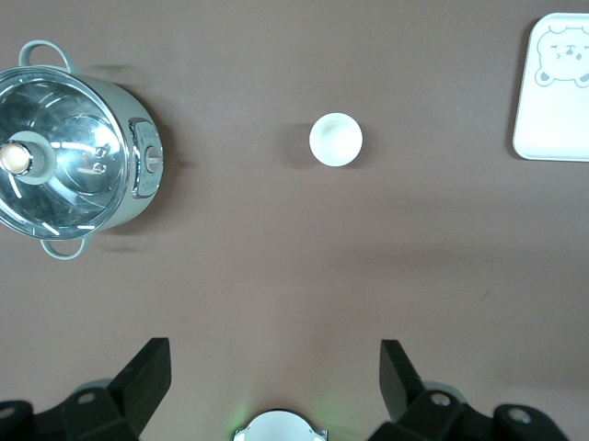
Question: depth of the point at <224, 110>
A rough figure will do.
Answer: Roughly 24 in.

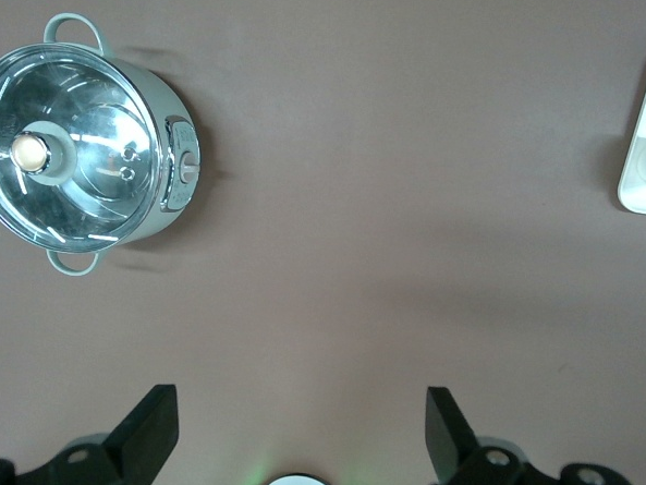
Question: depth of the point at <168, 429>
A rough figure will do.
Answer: Roughly 6 in.

